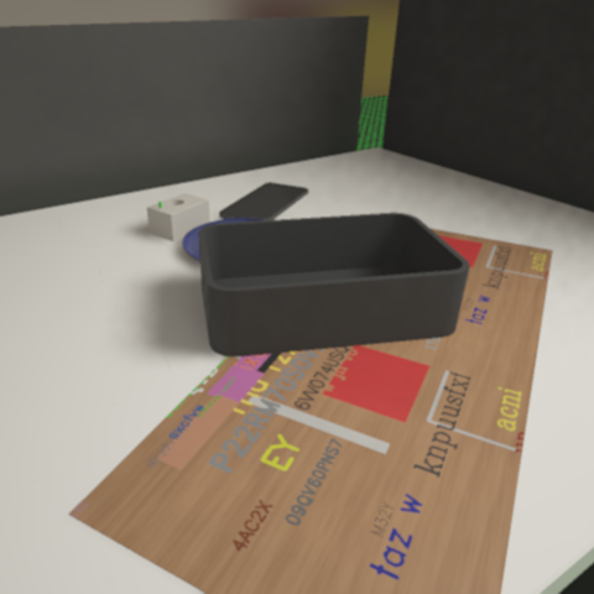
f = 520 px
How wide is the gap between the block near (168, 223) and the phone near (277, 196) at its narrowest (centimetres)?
2.8 cm

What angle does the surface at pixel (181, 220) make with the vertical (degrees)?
0°

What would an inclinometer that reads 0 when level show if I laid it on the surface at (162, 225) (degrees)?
90°

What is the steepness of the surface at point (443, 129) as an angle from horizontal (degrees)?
90°

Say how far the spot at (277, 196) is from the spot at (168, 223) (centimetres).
20.4 cm

